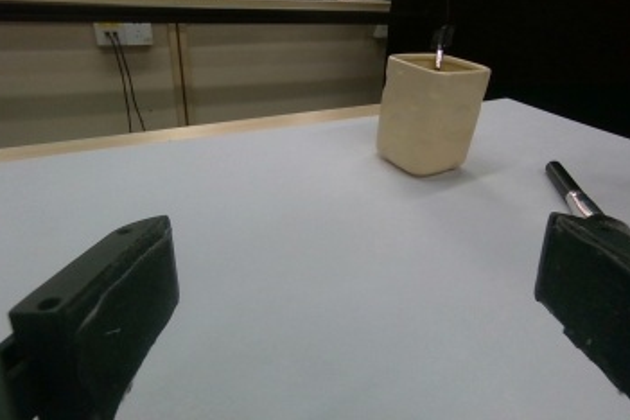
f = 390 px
Prompt: I need the width of the cream square cup.
Response: 9.8 centimeters.

Prompt: Measure how far the cream square cup at (429, 113) and the brush handle at (571, 192) are from each other.
Response: 15.8 centimeters.

